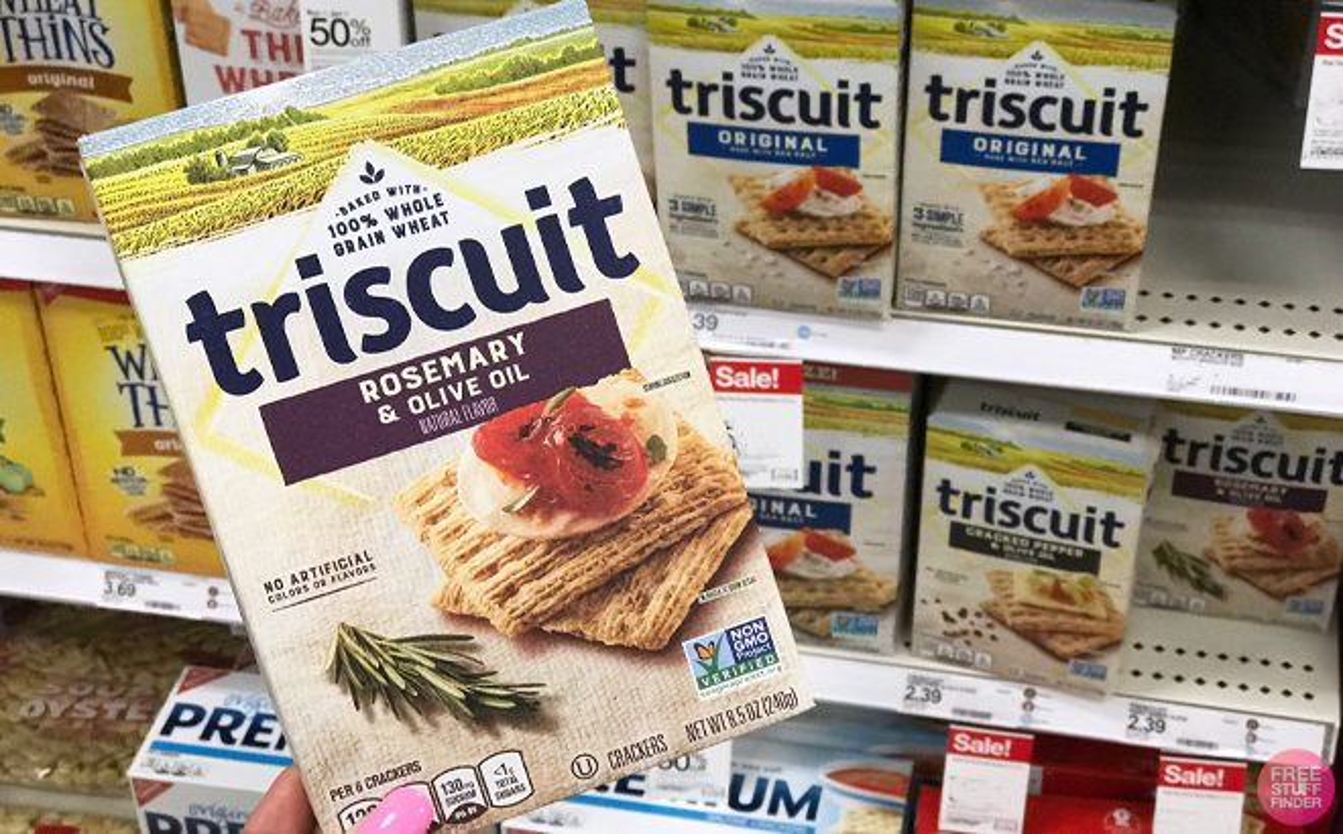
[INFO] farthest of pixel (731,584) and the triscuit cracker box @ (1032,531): The triscuit cracker box @ (1032,531)
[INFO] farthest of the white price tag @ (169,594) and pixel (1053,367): The white price tag @ (169,594)
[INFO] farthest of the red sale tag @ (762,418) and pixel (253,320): The red sale tag @ (762,418)
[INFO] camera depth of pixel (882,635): 4.7 feet
